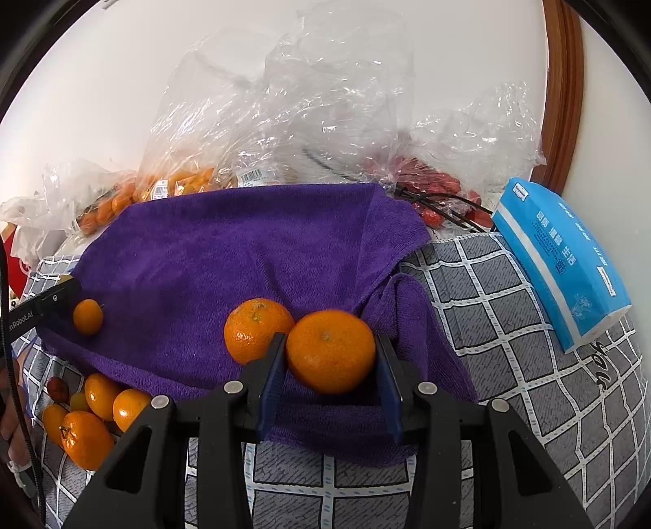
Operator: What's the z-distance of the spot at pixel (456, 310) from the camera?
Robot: approx. 16.6 centimetres
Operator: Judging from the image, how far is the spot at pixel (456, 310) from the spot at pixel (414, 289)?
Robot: approx. 5.5 centimetres
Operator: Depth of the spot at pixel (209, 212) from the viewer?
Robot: approx. 24.6 centimetres
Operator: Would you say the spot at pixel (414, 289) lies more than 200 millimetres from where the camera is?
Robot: no
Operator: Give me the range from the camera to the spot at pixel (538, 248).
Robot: approx. 15.3 centimetres
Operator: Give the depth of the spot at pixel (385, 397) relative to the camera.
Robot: approx. 8.4 centimetres
